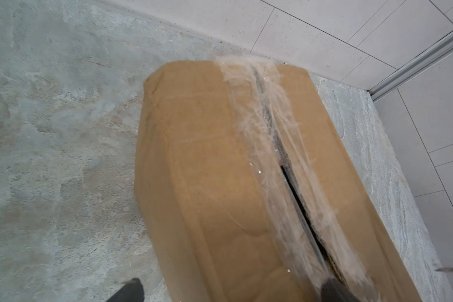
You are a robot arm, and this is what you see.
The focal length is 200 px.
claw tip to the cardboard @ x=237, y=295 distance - 1.8 centimeters
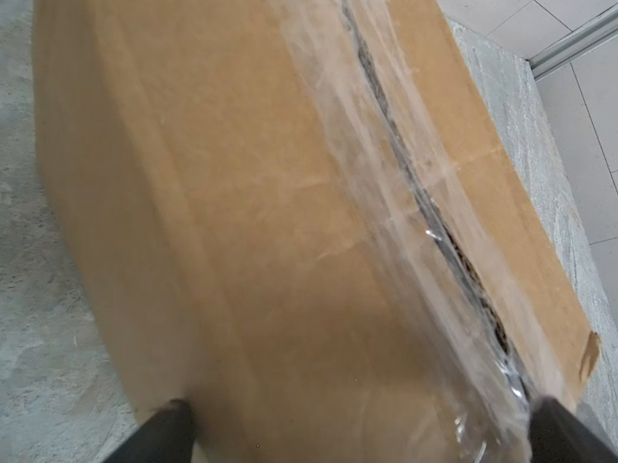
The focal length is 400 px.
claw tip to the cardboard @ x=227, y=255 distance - 5.0 centimeters
